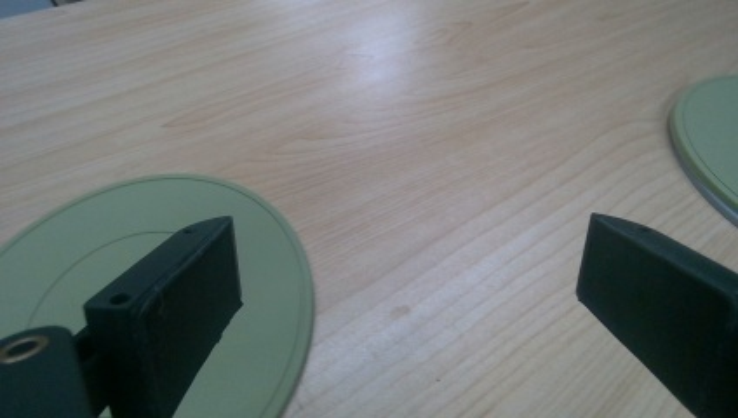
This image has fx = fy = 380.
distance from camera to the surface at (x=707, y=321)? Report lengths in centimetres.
Somewhere near 6.4 cm.
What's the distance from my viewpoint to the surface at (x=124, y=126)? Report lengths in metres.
That's 0.239 m.
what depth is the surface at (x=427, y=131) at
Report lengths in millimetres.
I'd estimate 246 mm.
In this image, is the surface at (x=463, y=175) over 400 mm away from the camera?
No.
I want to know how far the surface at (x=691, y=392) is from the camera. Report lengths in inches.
It's 2.7 in away.
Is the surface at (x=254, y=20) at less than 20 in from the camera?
Yes.
